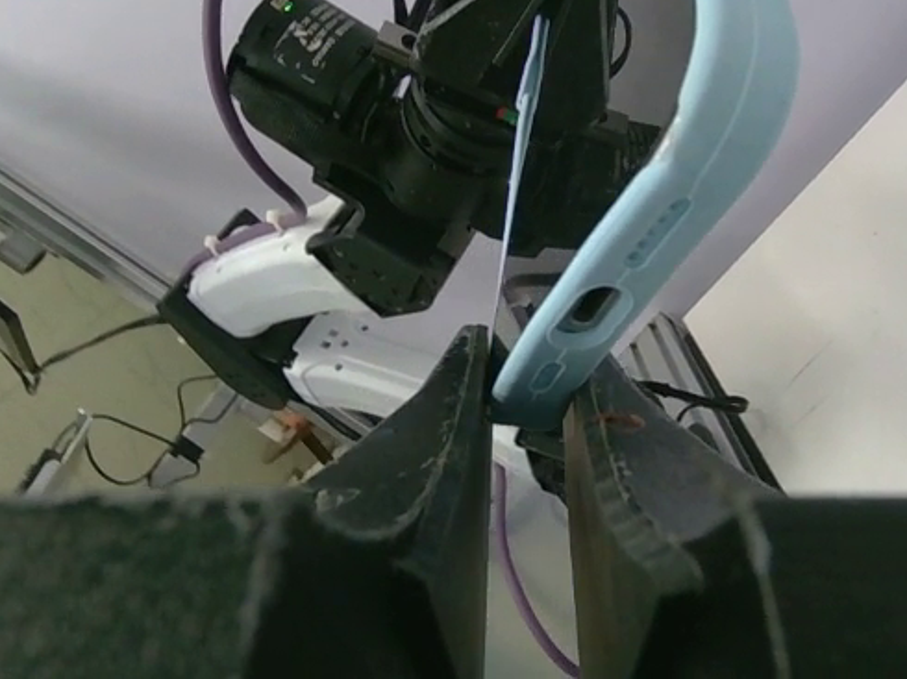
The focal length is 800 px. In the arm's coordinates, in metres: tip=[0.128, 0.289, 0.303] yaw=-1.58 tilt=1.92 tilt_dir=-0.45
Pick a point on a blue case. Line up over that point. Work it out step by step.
Blue case: at (720, 71)
Where the gripper would land: below the image
Error right in the image ≈ 0.055 m
Error up in the image ≈ -0.045 m, ignoring height (the point only appears above the landing spot because of the viewpoint)
Image right, in the arm's axes = (cos(yaw), sin(yaw)) = (cos(-1.58), sin(-1.58)) = (-0.009, -1.000)
Image up, in the arm's axes = (-sin(yaw), cos(yaw)) = (1.000, -0.009)
Move = error right × image right + error up × image up = 0.055 × (-0.009, -1.000) + (-0.045) × (1.000, -0.009) = (-0.045, -0.055) m
New position = tip + move = (0.128, 0.289) + (-0.045, -0.055) = (0.083, 0.234) m
Length of the move = √((-0.045)² + (-0.055)²) = 0.071 m
Lined up before the move (within 0.02 m)? 0.071 ≥ 0.02, so no
